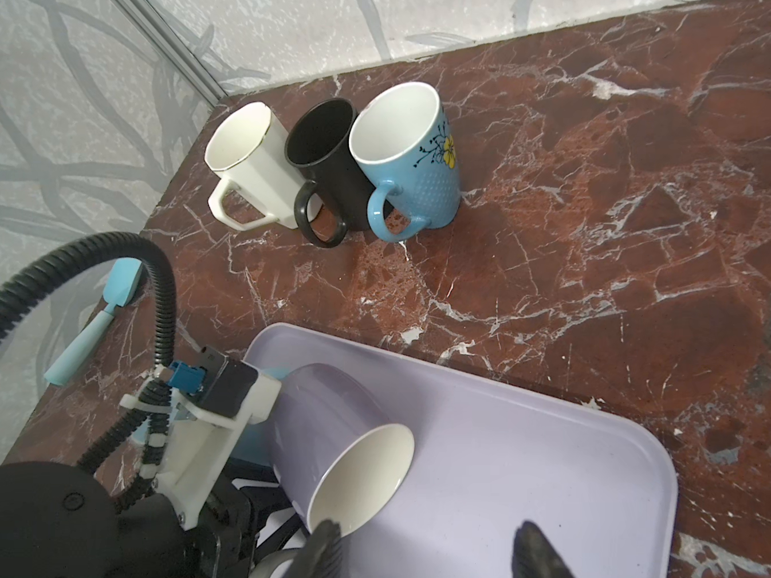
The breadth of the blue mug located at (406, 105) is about 7.7 centimeters.
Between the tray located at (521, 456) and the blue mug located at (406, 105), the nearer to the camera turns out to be the tray.
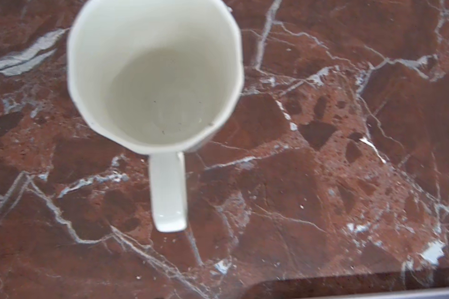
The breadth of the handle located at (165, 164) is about 1.7 centimeters.
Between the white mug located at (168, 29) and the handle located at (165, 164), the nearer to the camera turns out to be the handle.
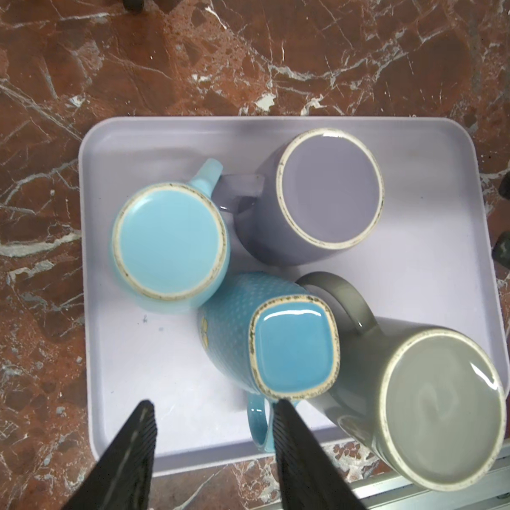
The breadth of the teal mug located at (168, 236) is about 5.8 centimeters.
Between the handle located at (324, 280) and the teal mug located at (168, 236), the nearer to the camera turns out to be the teal mug.
